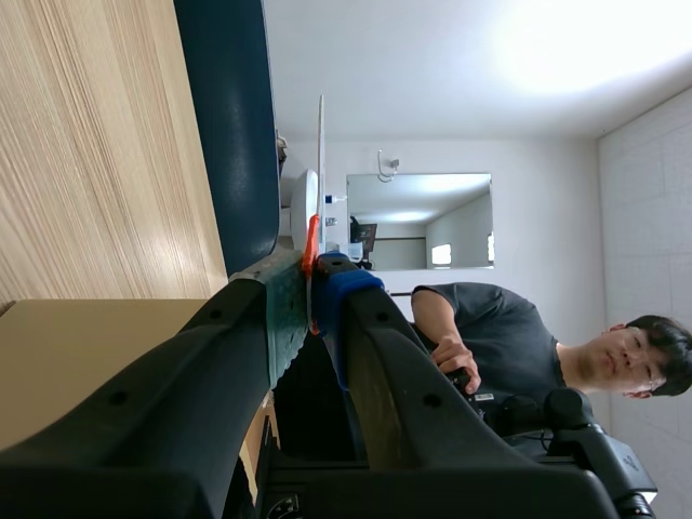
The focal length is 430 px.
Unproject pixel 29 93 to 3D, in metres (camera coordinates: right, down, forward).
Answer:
(-0.177, -0.090, 0.229)

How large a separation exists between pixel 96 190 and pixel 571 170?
2897 millimetres

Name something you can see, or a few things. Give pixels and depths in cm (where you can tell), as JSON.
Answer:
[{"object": "person", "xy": [508, 330], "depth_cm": 108.3}, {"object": "paddle", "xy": [320, 150]}]

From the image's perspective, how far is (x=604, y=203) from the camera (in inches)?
103.28

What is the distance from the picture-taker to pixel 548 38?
1642 millimetres

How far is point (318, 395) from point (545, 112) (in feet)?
6.807

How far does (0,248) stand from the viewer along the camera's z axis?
209 millimetres

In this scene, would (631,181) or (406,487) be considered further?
(631,181)

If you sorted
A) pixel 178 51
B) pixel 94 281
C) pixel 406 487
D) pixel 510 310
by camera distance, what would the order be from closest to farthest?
pixel 406 487
pixel 94 281
pixel 178 51
pixel 510 310

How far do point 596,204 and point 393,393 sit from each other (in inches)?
119.66

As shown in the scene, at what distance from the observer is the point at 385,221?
3093 millimetres

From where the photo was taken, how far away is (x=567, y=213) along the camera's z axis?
8.752 ft

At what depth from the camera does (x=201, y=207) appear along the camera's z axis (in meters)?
0.507

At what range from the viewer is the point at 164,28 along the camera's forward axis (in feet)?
1.302

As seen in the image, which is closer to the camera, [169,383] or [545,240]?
[169,383]

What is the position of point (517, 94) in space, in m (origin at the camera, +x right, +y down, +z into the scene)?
(0.825, -0.813, 2.099)

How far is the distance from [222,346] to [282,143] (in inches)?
97.52

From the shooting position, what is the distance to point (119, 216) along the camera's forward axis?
0.322 meters
